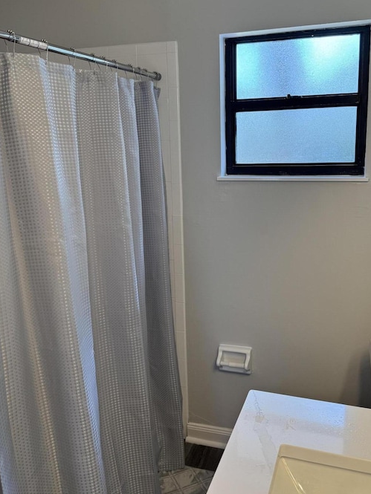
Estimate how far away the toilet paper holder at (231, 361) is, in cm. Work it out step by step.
Opposite edges: (216, 359), (251, 359)
Actual span ≈ 18.1 cm
Span in pixels = 251 − 216 = 35 px
Focal length ≈ 420 px
Depth = focal length × actual span / span in pixels = 420 × 18.1 / 35 = 217.2 cm
